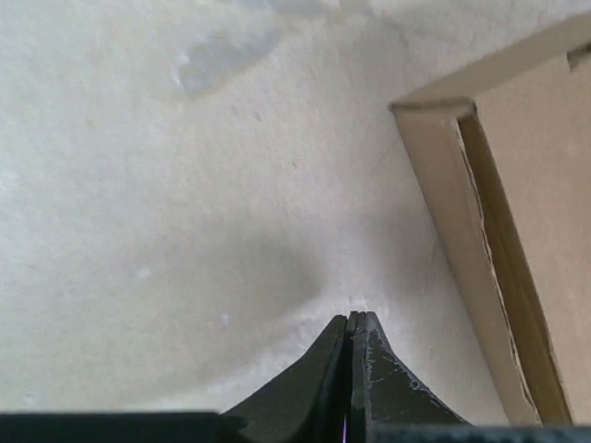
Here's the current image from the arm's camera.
What's the depth to the spot at column 263, row 214? Reply in plain English.
=> The depth is 159 mm.
Give me the depth of the spot at column 138, row 179. Reply in plain English.
=> Approximately 149 mm.
How far is the spot at column 430, row 138 from where the picture was taken? Reply in plain English.
=> Looks like 139 mm.
The spot at column 242, row 99 is less than 70 mm from camera, true? (yes/no)
=> No
What's farther from the viewpoint: the spot at column 583, row 290 or the spot at column 274, row 263? Reply in plain English.
=> the spot at column 274, row 263
